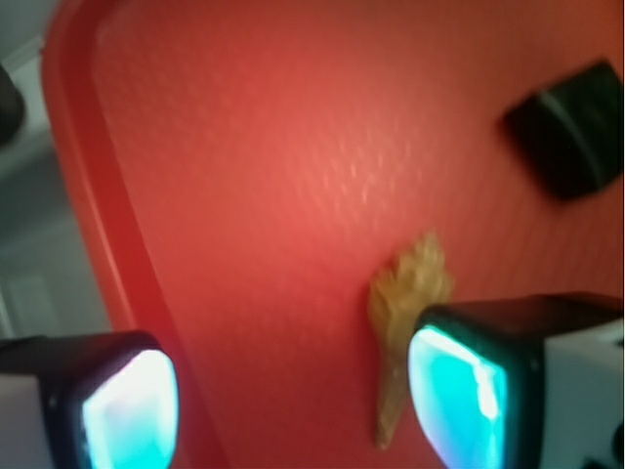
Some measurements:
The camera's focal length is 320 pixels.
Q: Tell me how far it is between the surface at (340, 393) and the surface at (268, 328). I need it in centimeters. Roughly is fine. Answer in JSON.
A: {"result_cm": 4}
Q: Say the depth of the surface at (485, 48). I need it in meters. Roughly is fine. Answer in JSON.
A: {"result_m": 0.13}
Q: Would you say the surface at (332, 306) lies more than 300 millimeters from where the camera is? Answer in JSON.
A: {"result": false}
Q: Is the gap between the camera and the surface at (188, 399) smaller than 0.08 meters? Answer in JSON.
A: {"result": false}
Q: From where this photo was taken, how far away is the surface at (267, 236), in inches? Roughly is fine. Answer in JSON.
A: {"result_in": 5}
